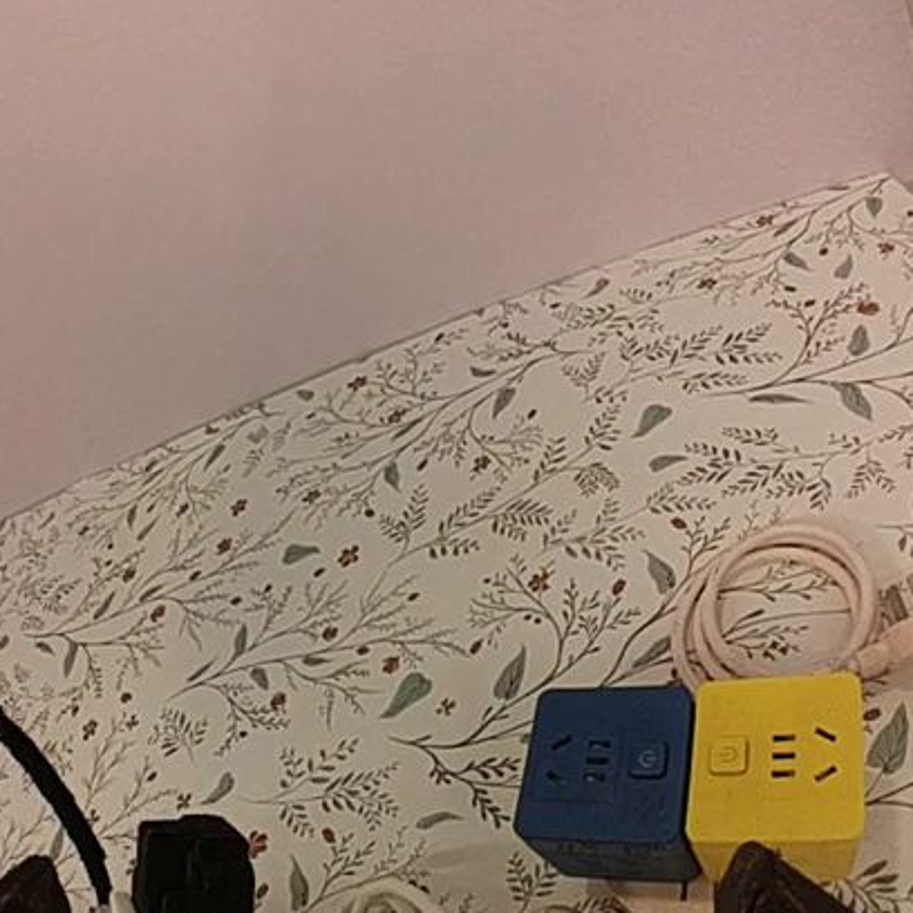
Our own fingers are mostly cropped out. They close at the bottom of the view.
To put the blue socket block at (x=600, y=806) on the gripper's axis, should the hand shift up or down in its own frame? down
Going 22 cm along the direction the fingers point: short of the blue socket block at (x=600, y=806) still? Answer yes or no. no
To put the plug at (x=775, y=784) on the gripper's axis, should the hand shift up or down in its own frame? down
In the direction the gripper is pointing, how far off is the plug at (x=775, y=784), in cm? 9.2
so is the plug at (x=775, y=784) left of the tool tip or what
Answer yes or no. no
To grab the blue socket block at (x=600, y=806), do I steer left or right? right
